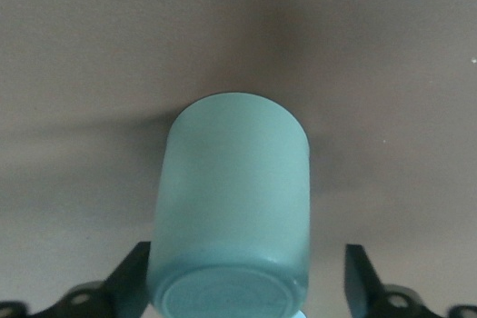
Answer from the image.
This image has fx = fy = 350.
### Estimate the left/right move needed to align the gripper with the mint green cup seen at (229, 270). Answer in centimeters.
Left: 0.4 centimetres.

